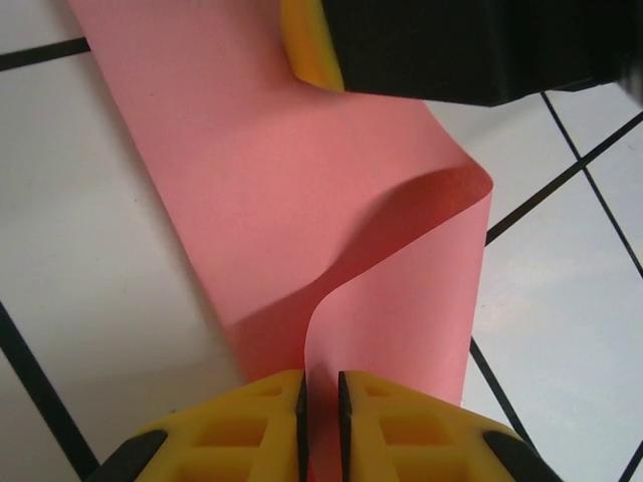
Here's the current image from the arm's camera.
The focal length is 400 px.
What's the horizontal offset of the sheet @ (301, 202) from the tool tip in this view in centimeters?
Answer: For the sheet @ (301, 202): 0.6 centimeters left.
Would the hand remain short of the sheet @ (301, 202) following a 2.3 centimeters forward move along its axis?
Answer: yes
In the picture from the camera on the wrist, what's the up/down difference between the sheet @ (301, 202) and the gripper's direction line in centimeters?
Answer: Nudge it 3.4 centimeters up.
